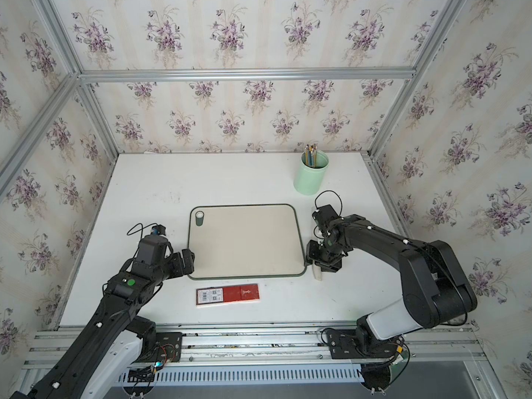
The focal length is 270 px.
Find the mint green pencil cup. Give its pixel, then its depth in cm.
(309, 177), 102.8 cm
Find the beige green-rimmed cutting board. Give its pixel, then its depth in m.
(241, 241), 0.945 m
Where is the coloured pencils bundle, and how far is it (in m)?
(310, 151), 0.994 m
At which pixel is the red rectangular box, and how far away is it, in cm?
(236, 293), 82.6 cm
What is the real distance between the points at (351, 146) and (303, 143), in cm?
23.4
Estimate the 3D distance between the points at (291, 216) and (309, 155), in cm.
23.8
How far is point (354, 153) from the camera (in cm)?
125.7
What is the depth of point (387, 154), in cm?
119.7
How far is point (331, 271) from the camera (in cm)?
81.6
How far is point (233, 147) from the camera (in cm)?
124.2
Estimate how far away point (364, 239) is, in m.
0.598
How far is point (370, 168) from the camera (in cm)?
121.4
